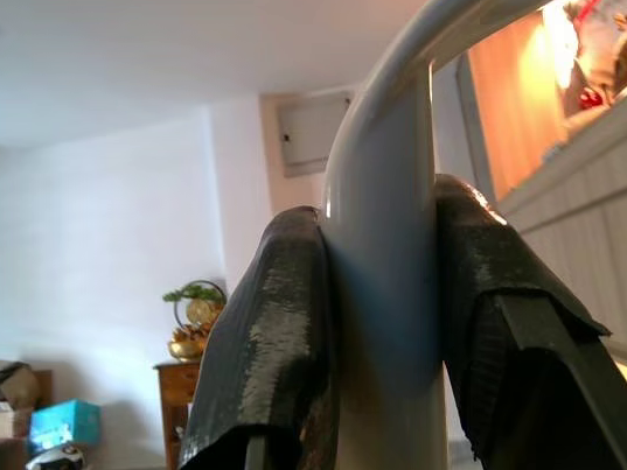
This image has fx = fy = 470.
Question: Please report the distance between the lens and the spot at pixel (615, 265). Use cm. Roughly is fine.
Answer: About 84 cm.

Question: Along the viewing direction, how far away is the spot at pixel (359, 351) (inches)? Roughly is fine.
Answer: About 3 in.

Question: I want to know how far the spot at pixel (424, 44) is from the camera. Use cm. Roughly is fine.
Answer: About 6 cm.

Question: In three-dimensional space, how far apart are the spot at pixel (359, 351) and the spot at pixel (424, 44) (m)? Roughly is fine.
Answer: About 0.05 m.

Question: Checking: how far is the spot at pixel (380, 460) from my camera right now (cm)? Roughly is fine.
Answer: About 8 cm.

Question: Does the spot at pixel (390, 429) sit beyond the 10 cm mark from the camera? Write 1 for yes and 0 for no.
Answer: 0

